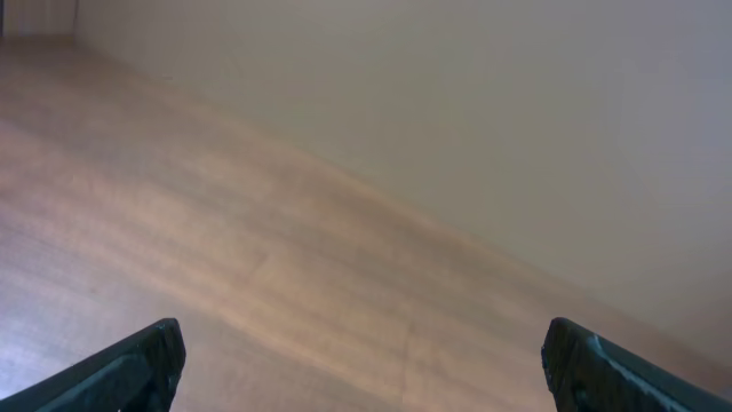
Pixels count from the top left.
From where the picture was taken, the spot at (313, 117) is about 0.610 metres away.
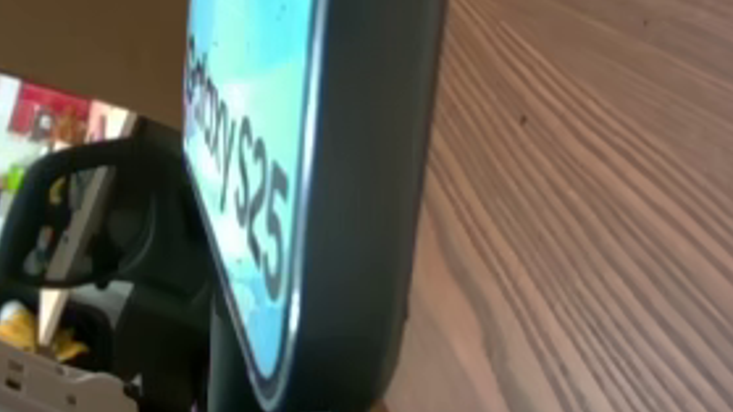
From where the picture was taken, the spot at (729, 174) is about 0.341 metres away.
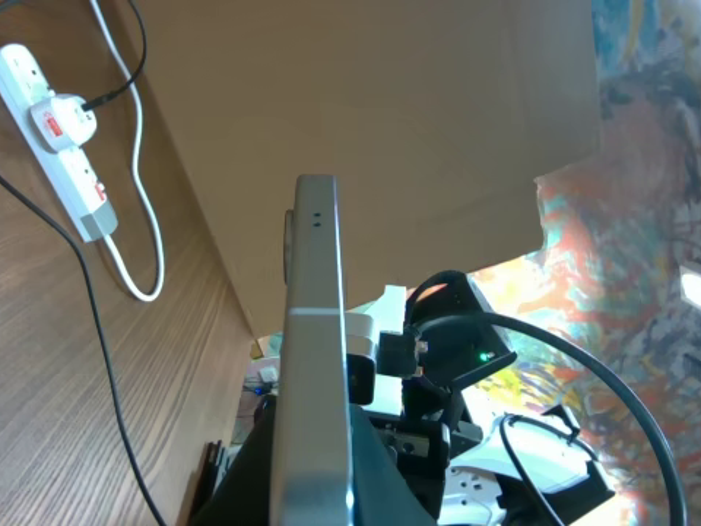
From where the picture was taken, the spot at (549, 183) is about 2.547 metres away.
